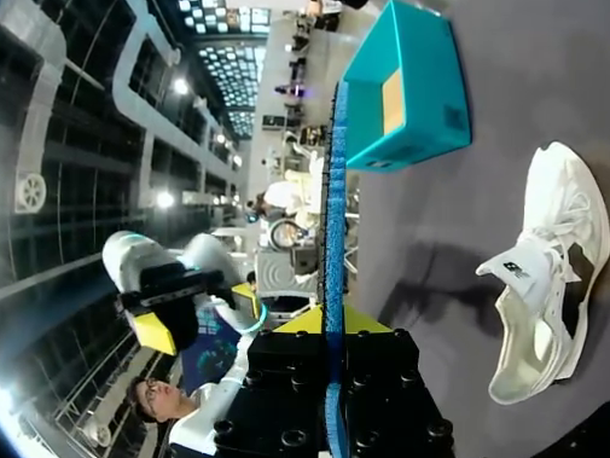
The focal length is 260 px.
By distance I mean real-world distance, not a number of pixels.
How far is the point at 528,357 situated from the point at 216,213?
7646 millimetres

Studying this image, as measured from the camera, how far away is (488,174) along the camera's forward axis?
12.57 inches

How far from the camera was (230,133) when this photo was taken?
7164 mm

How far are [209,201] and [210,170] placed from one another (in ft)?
2.999

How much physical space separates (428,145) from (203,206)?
296.57 inches

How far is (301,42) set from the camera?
554.0cm

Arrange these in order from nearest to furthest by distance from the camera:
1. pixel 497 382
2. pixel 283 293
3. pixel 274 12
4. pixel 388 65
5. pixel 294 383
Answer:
pixel 294 383, pixel 497 382, pixel 388 65, pixel 283 293, pixel 274 12

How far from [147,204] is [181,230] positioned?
1.472 metres

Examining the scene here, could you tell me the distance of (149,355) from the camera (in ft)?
16.406

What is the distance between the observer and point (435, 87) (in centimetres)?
33.4

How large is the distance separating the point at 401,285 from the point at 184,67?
8.018m

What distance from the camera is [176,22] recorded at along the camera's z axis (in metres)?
4.369

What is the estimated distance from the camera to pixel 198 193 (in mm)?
7147

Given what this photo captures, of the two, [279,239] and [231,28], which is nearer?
[279,239]

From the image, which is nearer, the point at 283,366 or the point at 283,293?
the point at 283,366

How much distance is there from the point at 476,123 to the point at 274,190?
248.2cm

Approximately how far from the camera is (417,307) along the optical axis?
0.530 meters

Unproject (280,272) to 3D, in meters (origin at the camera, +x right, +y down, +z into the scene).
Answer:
(-0.316, 0.560, 3.247)

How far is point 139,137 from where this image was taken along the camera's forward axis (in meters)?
4.850

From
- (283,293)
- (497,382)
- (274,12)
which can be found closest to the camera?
(497,382)

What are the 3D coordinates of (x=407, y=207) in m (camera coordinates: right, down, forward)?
(0.251, -0.052, 0.588)

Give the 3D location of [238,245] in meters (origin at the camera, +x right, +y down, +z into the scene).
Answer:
(-1.822, 0.472, 6.808)
